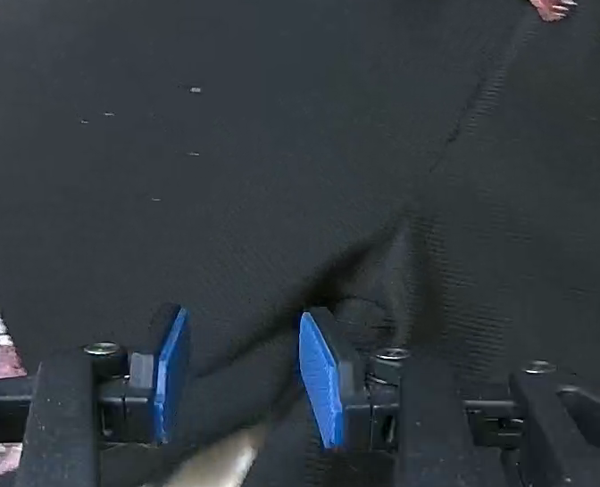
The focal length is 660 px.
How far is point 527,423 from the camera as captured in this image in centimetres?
8.1

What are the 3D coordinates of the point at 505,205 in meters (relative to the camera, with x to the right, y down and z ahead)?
(0.080, -0.013, 0.242)

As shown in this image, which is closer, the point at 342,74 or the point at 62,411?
the point at 62,411

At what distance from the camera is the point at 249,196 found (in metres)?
0.259

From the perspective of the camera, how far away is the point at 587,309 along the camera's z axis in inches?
8.94

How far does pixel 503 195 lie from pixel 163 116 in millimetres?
150

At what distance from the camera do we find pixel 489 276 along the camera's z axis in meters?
0.235

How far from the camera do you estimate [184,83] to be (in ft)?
0.934

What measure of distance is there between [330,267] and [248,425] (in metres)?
0.067

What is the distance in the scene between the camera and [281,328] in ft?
0.780

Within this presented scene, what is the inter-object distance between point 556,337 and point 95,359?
0.184 metres

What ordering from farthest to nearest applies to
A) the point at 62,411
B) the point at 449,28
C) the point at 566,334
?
the point at 449,28
the point at 566,334
the point at 62,411

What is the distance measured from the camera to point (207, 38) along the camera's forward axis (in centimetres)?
29.0

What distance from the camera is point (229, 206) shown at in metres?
0.259

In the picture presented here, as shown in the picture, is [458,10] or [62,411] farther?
[458,10]

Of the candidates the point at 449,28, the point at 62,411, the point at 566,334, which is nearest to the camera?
the point at 62,411

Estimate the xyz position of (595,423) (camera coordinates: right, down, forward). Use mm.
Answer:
(41, 26, 80)

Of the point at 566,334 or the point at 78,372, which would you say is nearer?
the point at 78,372

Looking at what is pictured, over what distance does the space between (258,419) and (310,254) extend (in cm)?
6.5

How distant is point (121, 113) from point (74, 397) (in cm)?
22.7

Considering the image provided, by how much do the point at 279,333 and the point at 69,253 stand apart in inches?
3.91

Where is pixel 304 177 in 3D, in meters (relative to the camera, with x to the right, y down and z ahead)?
(0.002, -0.026, 0.257)

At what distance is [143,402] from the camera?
87 millimetres
